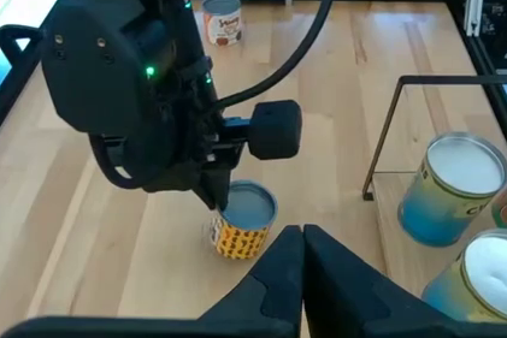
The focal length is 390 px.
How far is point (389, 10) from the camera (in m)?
0.72
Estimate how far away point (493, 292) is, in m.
0.27
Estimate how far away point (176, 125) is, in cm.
27.7
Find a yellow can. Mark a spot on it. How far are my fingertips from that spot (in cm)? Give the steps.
Where the fingertips would meet: pixel (298, 241), depth ≈ 11.0 cm
Yellow can: pixel (241, 224), depth ≈ 40.1 cm
Ahead = object depth − fingertip depth = 40.1 − 11.0 = 29.1 cm
Right of the fingertips ≈ -3.2 cm
Down from the fingertips ≈ 3.3 cm
Straight-line distance = √(ahead² + right² + down²) = √(29.1² + (-3.2)² + 3.3²) = 29.5 cm
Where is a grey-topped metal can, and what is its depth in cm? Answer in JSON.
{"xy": [460, 177], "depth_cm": 32.4}
